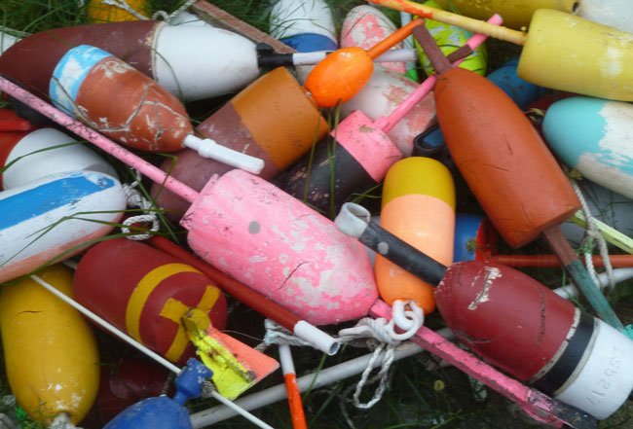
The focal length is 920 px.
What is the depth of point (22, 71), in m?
1.481
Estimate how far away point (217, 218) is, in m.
1.353
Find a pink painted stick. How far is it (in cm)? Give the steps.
Pixel: (428, 85)
Edges: (380, 128), (501, 17)
Size in pixels = sqrt((501 - 380)^2 + (128 - 17)^2) = 164 px
True size ≈ 26.6 cm
Distance = focal length * true size / size in pixels = 920 * 26.6 / 164 = 149.2 cm
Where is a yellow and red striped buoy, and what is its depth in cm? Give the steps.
Pixel: (146, 295)
Edges: (80, 262), (222, 328)
Size in pixels = sqrt((222 - 80)^2 + (328 - 262)^2) = 157 px
True size ≈ 22.5 cm
Distance = focal length * true size / size in pixels = 920 * 22.5 / 157 = 131.8 cm
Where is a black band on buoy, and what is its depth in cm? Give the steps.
Pixel: (568, 357)
Edges: (544, 392), (592, 316)
Size in pixels = sqrt((592 - 544)^2 + (392 - 316)^2) = 90 px
True size ≈ 12.3 cm
Distance = focal length * true size / size in pixels = 920 * 12.3 / 90 = 125.7 cm
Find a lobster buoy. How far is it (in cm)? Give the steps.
Pixel: (279, 249)
Edges: (198, 198), (371, 303)
Size in pixels = sqrt((371 - 198)^2 + (303 - 198)^2) = 202 px
True size ≈ 29.8 cm
Distance = focal length * true size / size in pixels = 920 * 29.8 / 202 = 135.7 cm
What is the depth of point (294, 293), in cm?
134.7
